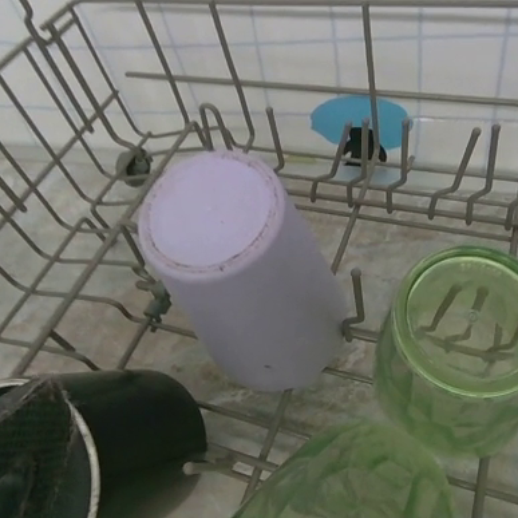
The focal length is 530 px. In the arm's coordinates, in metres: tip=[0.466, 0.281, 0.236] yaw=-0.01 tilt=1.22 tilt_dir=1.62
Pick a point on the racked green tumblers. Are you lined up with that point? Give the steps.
Racked green tumblers: pixel (466, 346)
Spot straight below the gripper: below the picture
Offset right in the picture ≈ 0.041 m
Offset up in the picture ≈ 0.064 m
Picture right, in the arm's axes = (cos(yaw), sin(yaw)) = (cos(-0.01), sin(-0.01)) = (1.000, -0.010)
Picture up, in the arm's axes = (-sin(yaw), cos(yaw)) = (0.010, 1.000)
Move = offset right · picture right + offset up · picture up = 0.041 · (1.000, -0.010) + 0.064 · (0.010, 1.000) = (0.042, 0.064) m
Goal = tip + move = (0.466, 0.281) + (0.042, 0.064) = (0.508, 0.345) m
Distance to move = √(0.042² + 0.064²) = 0.077 m
Lined up (within 0.02 m)? 0.077 ≥ 0.02, so no
